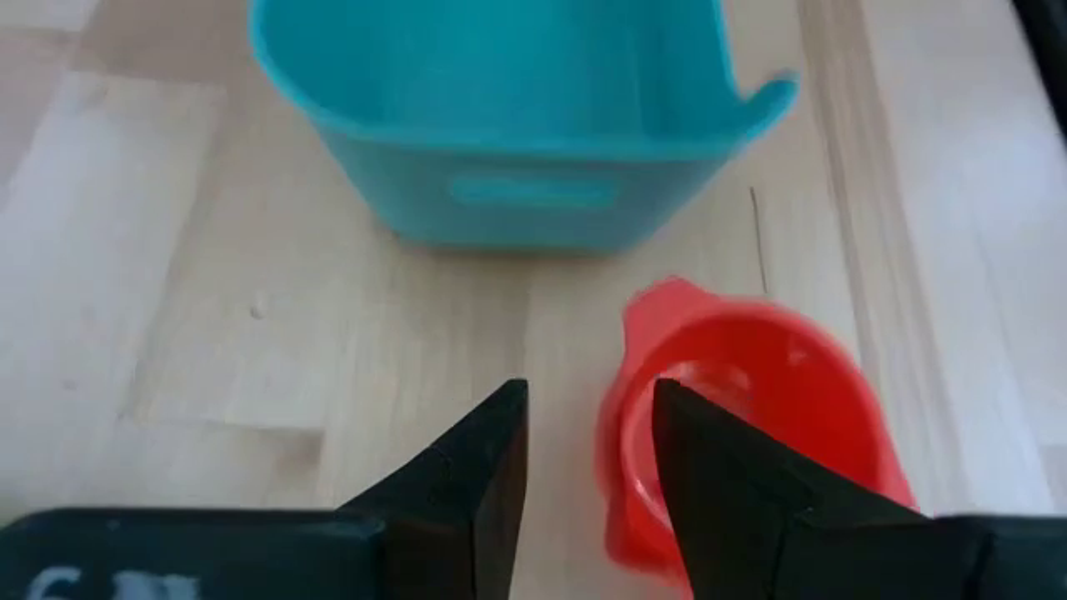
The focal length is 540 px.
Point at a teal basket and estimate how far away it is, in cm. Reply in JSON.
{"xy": [527, 122], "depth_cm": 17.0}
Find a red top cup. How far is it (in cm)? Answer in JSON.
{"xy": [736, 347], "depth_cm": 13.2}
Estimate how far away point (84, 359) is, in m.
0.132
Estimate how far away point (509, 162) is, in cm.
10.3
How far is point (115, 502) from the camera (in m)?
0.121
